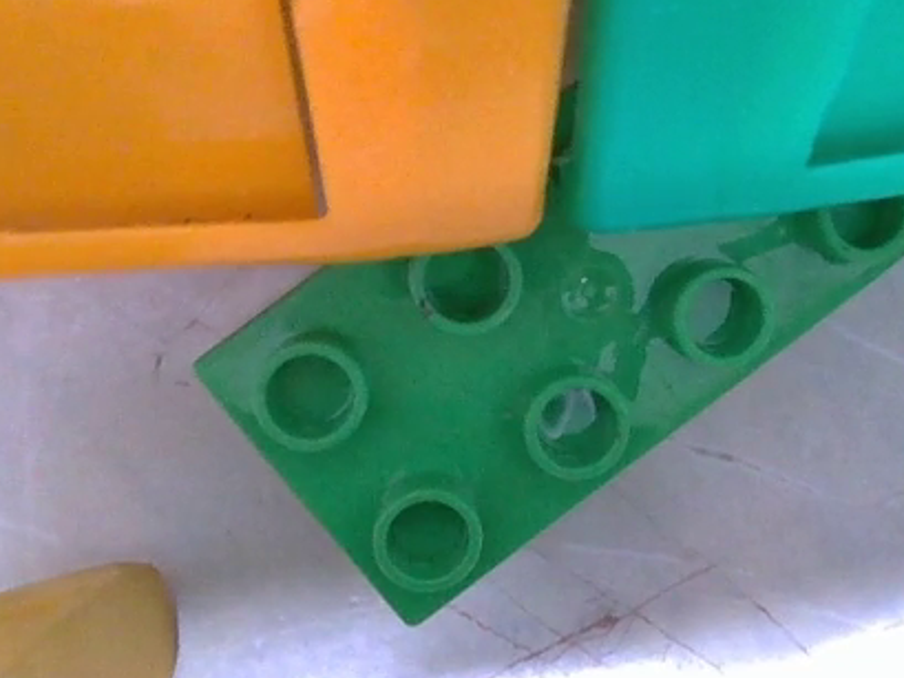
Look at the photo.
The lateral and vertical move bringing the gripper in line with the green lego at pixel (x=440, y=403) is 1.1cm to the left and 2.9cm up.
